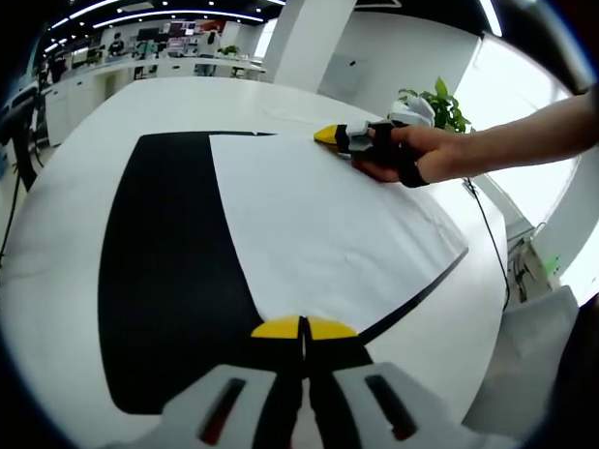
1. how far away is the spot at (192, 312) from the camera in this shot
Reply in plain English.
The depth is 10.5 centimetres.
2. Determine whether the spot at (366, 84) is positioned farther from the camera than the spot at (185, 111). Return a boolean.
true
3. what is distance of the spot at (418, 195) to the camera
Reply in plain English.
It's 32.7 centimetres away.
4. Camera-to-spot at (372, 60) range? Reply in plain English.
221.5 centimetres from the camera.
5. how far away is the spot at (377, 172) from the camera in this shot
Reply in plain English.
27.8 centimetres from the camera.
